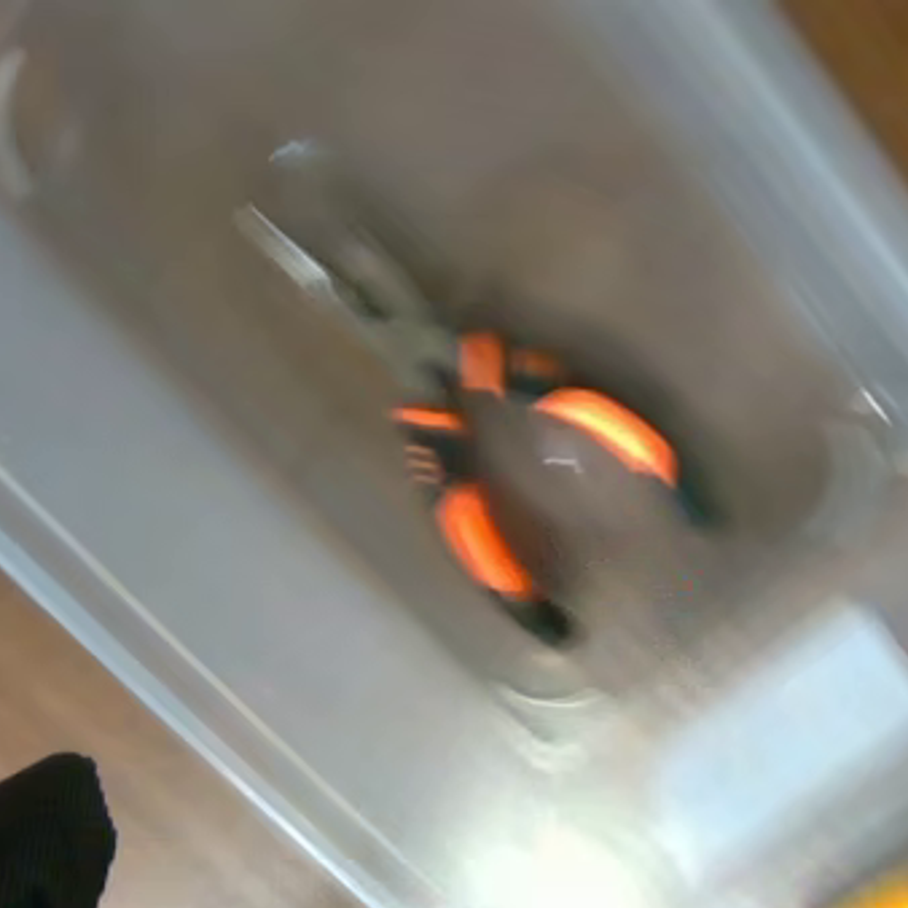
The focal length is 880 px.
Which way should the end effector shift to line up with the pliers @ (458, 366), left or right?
Looks like left.
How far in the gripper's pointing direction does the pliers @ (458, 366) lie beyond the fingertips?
It's 19 cm.
